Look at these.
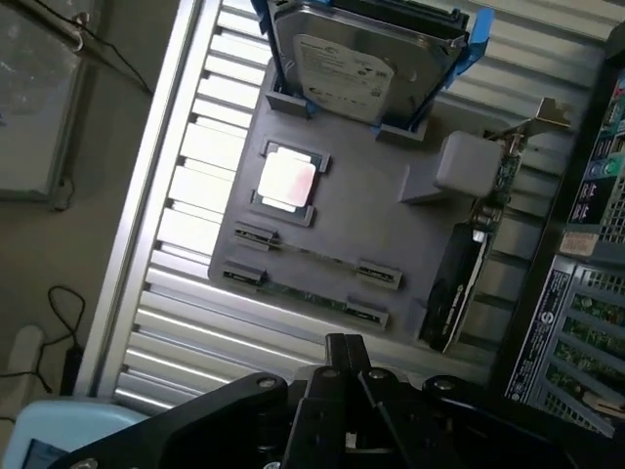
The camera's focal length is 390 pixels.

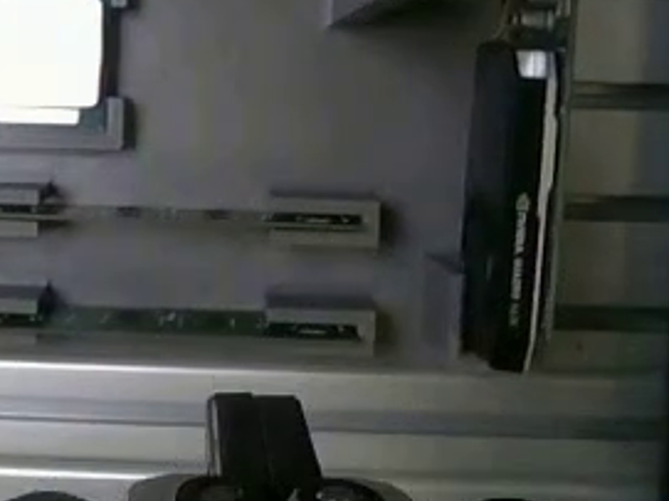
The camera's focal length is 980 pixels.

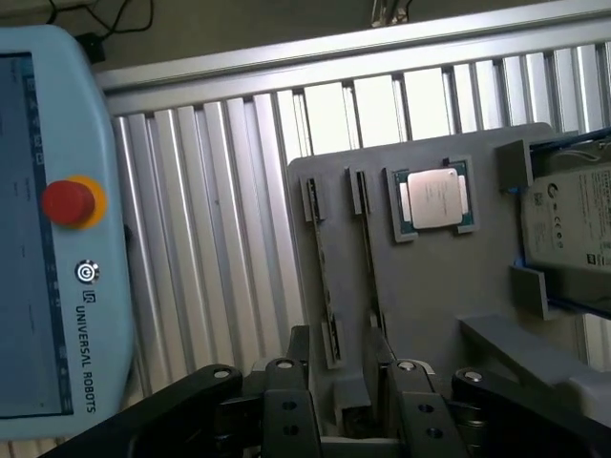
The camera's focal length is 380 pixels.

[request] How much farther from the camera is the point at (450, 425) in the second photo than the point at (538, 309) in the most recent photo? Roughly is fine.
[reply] 10 cm
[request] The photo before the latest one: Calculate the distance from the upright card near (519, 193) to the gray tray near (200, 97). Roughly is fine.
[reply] 11 cm
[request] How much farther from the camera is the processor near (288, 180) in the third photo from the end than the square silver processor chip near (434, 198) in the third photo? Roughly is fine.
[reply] 4 cm
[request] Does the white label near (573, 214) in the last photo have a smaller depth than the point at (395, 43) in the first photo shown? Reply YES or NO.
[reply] NO
